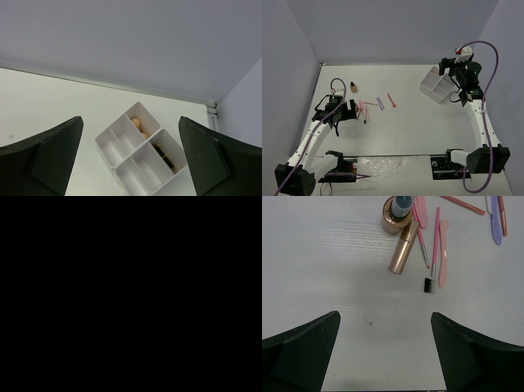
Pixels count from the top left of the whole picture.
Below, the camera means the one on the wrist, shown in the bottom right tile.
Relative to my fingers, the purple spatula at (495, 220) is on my right.
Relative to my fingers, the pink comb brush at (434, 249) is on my right.
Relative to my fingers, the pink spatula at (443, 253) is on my right.
